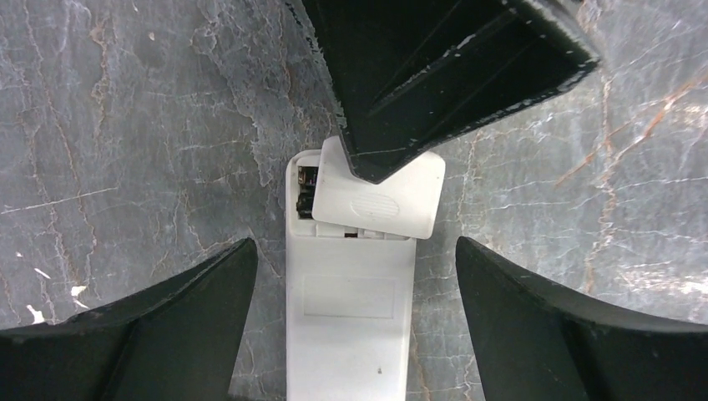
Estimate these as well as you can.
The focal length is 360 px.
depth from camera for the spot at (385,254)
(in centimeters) 14.7 cm
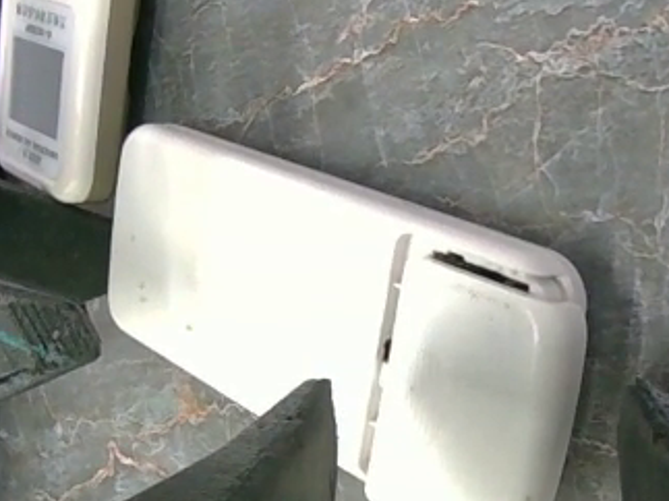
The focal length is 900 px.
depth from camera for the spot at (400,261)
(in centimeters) 16.2 cm
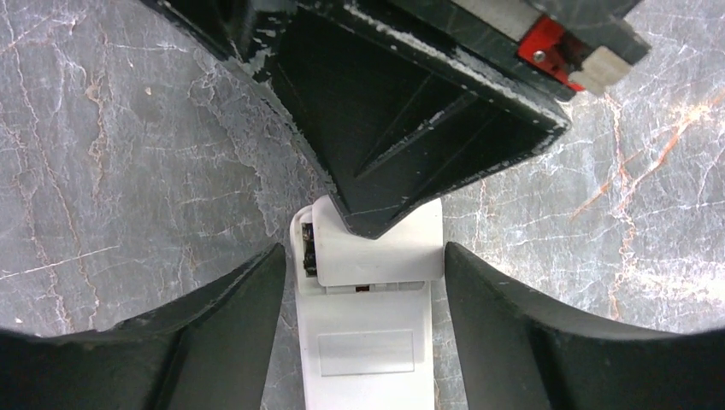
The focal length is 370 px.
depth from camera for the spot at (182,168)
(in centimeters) 15.5 cm
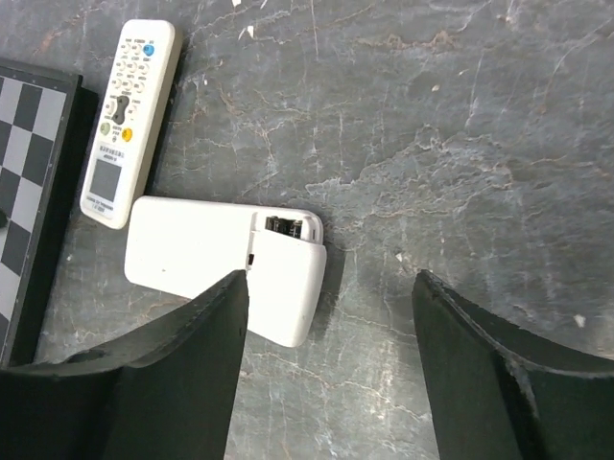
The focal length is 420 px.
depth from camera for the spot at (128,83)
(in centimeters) 26.3 cm
